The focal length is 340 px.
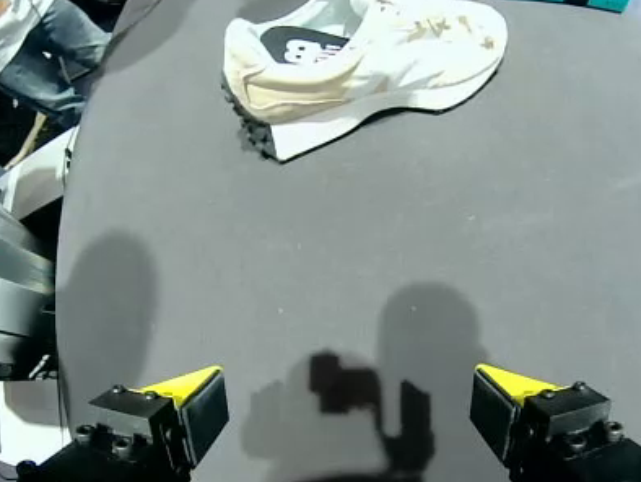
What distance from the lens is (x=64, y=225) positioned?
0.321 metres

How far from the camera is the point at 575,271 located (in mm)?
230

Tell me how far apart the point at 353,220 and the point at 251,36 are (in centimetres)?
16.1

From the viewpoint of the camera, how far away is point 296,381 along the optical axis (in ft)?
0.776

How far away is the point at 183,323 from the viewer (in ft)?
0.864

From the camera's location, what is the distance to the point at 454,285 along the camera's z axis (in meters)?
0.243

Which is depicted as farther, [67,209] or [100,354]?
[67,209]

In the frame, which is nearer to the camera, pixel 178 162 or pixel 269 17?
pixel 178 162

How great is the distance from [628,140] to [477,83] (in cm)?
19.8

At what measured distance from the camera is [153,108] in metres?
0.356

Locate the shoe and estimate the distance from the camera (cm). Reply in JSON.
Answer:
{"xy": [366, 46], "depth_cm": 22.2}

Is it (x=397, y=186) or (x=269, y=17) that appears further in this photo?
(x=269, y=17)

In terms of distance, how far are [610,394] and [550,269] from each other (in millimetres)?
127

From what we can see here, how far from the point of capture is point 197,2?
17.17 inches

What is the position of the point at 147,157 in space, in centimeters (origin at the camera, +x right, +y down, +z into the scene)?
(-18.6, -9.0, 33.0)

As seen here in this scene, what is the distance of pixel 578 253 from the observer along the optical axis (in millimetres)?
234

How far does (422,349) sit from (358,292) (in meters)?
0.063

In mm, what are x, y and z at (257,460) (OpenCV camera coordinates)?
(-50, 163, 219)
